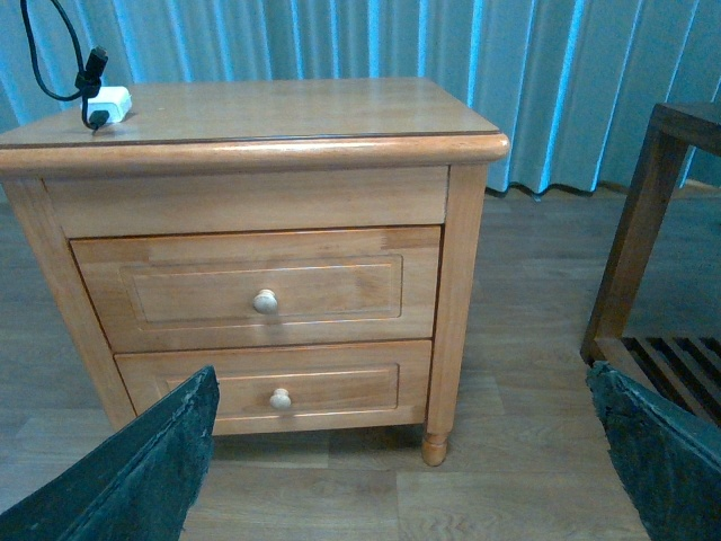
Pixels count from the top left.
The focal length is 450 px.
sideways offset the drawer near [193, 291] vs gripper
I need it in mm. Say it as you would aloud. Answer: left one hundred eighty-nine millimetres
Distance from the jaw tips to the drawer near [193, 291] along the approach axis? I need it in mm. Say it as you would aloud. Answer: three hundred twenty-eight millimetres
